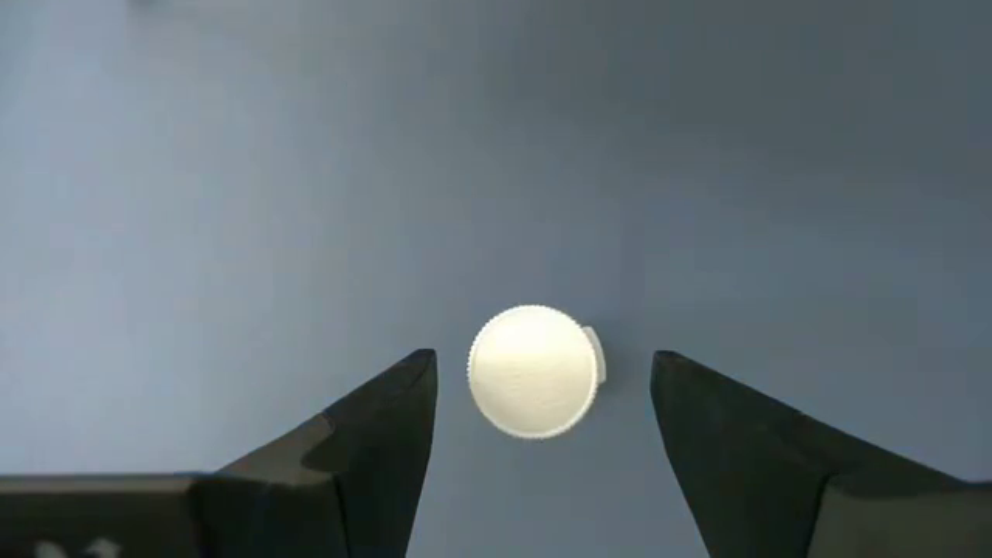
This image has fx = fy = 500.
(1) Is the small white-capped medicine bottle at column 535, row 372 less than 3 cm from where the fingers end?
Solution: Yes
